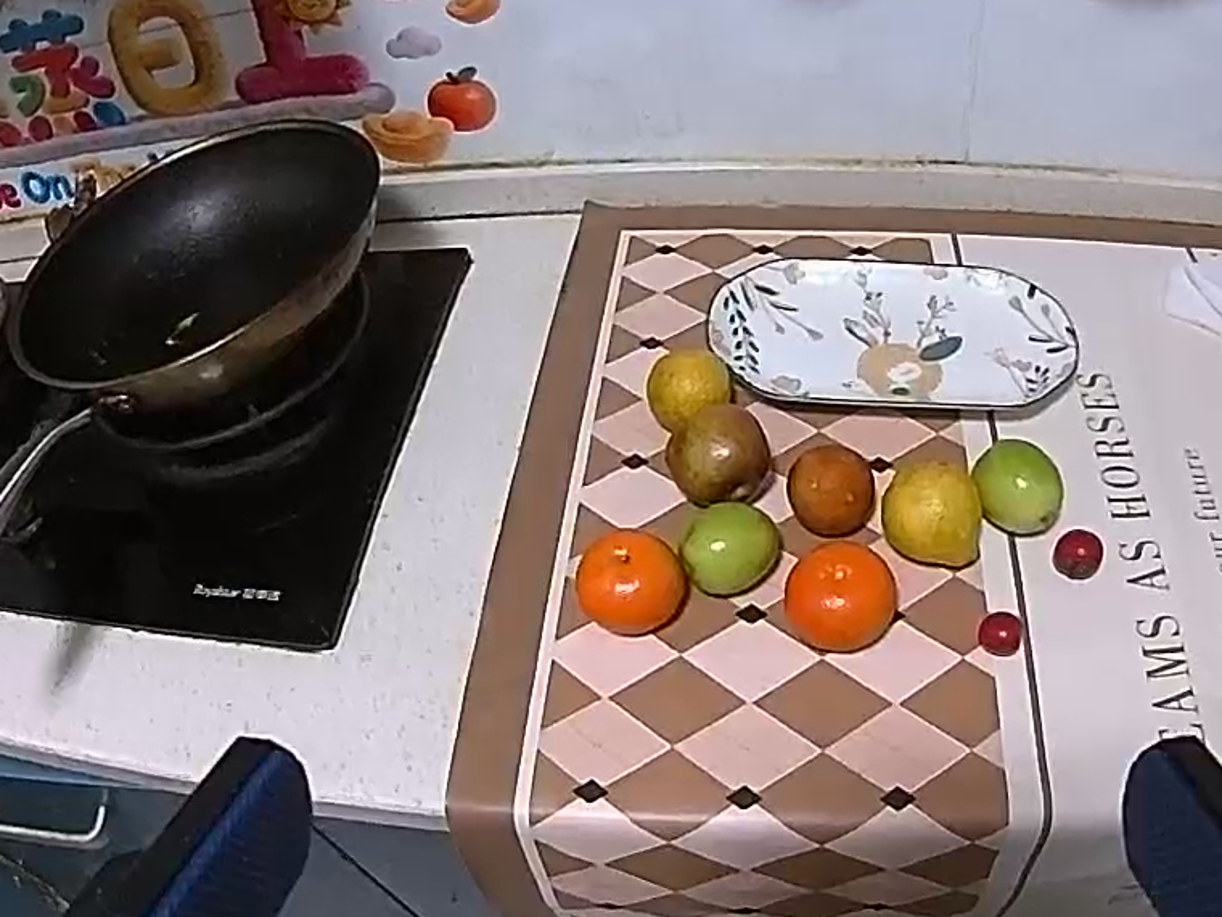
**To keep a tool well away from the dark stovetop at (246, 565), on which side of the yellow fruit at (934, 514) should it wait, right or left in the image?
A) left
B) right**
B) right

**If the dark stovetop at (246, 565) were nudged slightly to the left in the image, would the gap between it and the green apple at (1015, 477) in the photo shrink?
A) yes
B) no**
B) no

**To push the green apple at (1015, 477) aside, should the gripper travel along the right or left part of the frame?
A) left
B) right**
B) right

**Would the yellow fruit at (934, 514) appear on the left or right if this photo were shown mirrored?
A) right
B) left**
B) left

